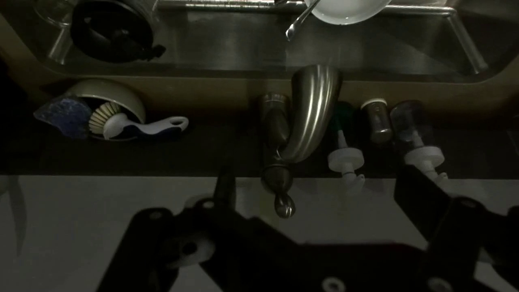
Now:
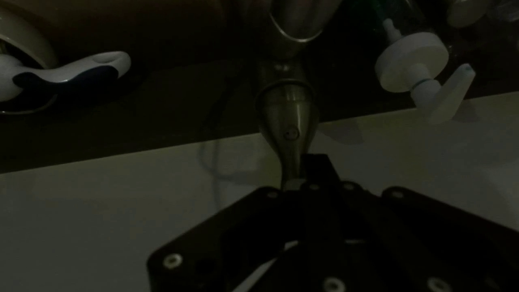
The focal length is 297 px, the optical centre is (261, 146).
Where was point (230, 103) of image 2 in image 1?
[242, 156]
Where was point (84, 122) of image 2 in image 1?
[150, 152]
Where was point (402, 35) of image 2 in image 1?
[345, 142]
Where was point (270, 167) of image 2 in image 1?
[260, 200]
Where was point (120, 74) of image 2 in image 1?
[182, 130]
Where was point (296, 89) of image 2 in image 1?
[282, 169]
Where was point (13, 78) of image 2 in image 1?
[124, 127]
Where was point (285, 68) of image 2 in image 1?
[278, 158]
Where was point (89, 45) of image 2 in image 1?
[165, 108]
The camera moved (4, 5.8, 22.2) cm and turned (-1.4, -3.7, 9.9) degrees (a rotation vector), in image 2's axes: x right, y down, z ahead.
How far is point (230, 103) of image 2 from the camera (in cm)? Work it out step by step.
Match in image 1: (242, 156)
Lens distortion: small
With the camera's turn undone = (242, 156) rotated by (1.4, 3.7, -9.9) degrees = (262, 150)
Parallax in y = 150 - 103 = 47 px
Pixels from centre = 150 - 146 = 4 px
Depth = (focal length * move down - pixels from centre * move ahead) / parallax = (297 * 5.8 - 4 * 22.2) / 47 = (1722.6 - 88.8) / 47 = 1633.8 / 47 = 34.8 cm
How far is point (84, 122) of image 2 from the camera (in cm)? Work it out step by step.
Match in image 1: (150, 152)
Lens distortion: small
With the camera's turn undone = (150, 152) rotated by (1.4, 3.7, -9.9) degrees = (173, 162)
Parallax in x = 173 - 84 = 89 px
Pixels from centre = 173 - 261 = -88 px
Depth = (focal length * move right - pixels from centre * move ahead) / parallax = (297 * 4 - (-88) * 22.2) / 89 = (1188 - (-1953.6)) / 89 = 3141.6 / 89 = 35.3 cm
